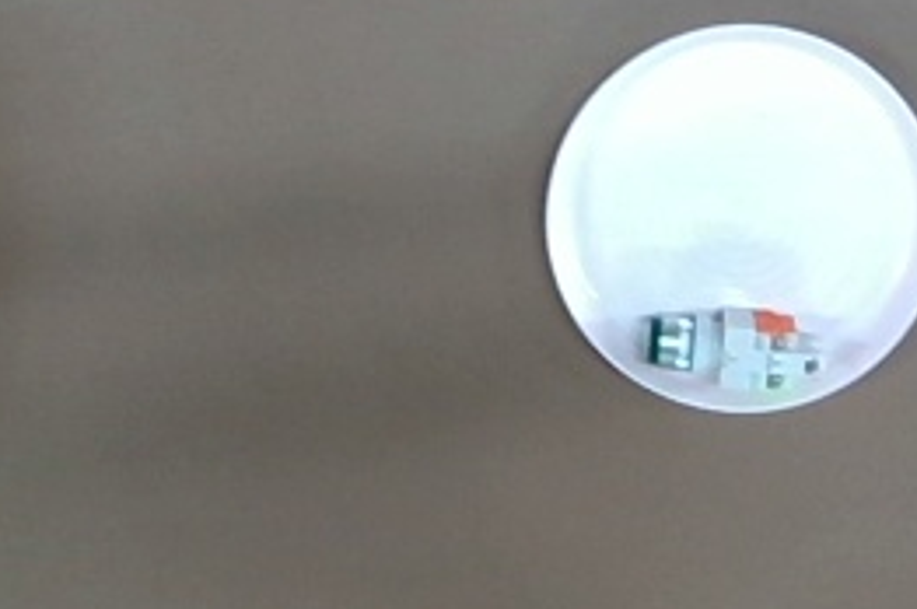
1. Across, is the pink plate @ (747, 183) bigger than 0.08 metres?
yes
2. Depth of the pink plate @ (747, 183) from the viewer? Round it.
approx. 0.65 metres
